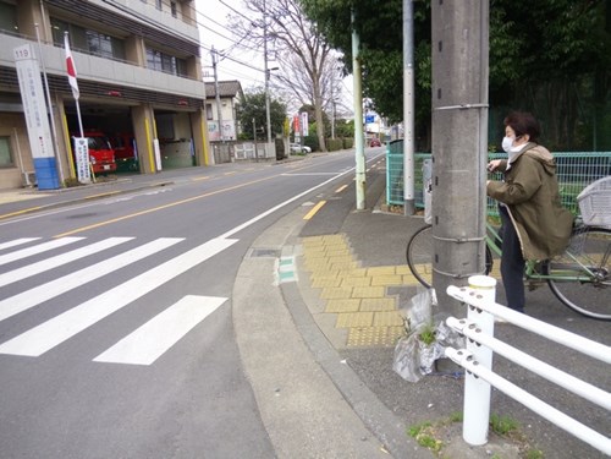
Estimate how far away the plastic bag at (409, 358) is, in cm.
313.3
